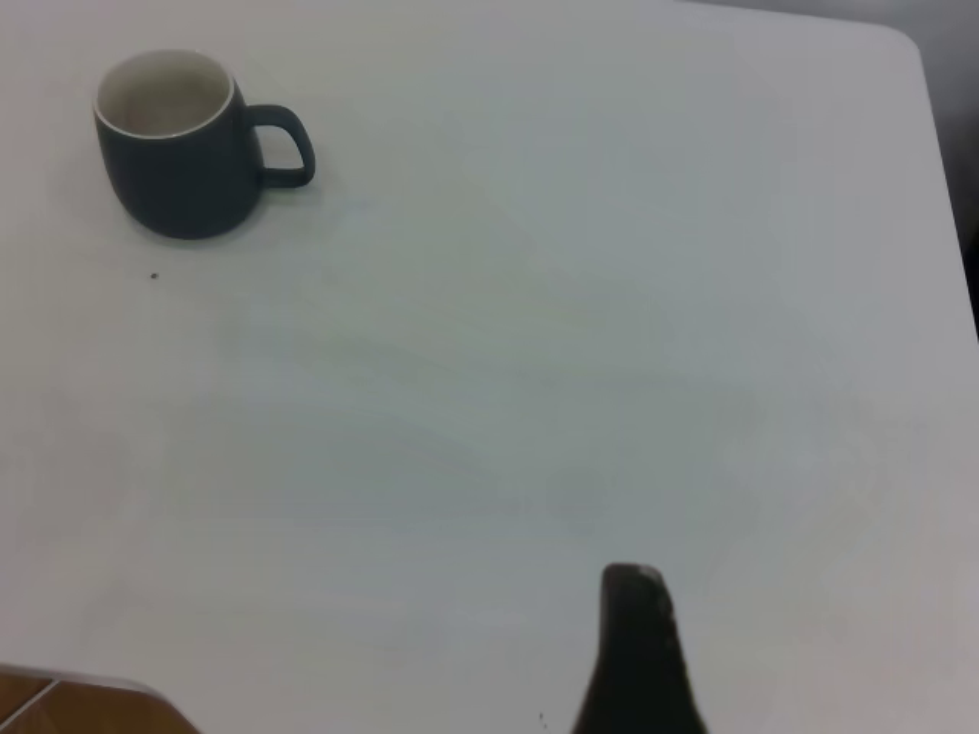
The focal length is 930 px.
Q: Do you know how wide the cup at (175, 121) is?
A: ~9.8 cm
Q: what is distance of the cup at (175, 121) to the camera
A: ~56.3 cm
